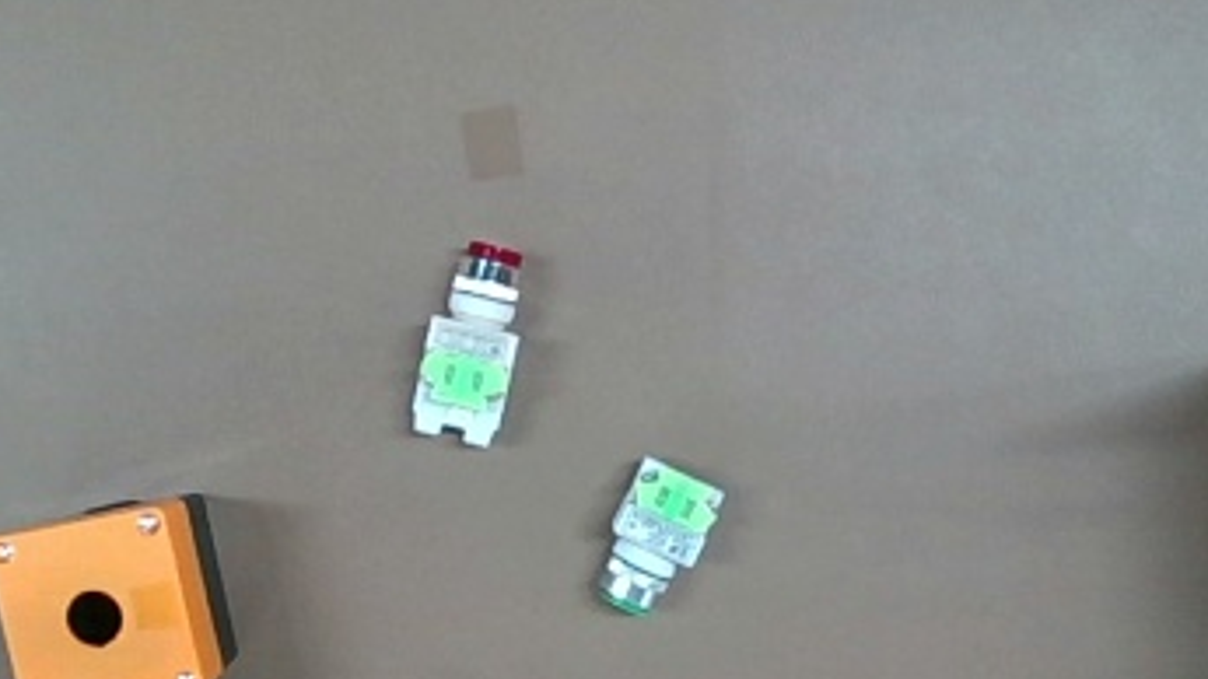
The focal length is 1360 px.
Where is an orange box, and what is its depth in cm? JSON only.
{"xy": [110, 593], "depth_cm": 52.8}
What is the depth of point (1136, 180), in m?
0.599
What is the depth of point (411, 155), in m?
0.579
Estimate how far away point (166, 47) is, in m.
0.568
